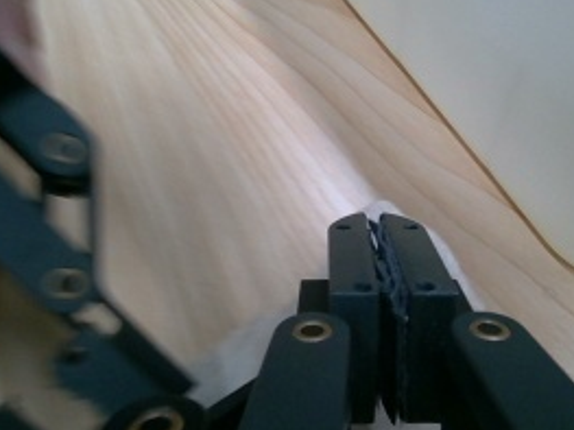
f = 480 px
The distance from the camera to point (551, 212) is 5.0 inches.
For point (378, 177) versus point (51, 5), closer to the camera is point (378, 177).
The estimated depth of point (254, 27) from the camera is 8.1 inches.
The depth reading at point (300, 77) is 7.4 inches.
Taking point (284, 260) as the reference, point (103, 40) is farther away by 2.5 inches.
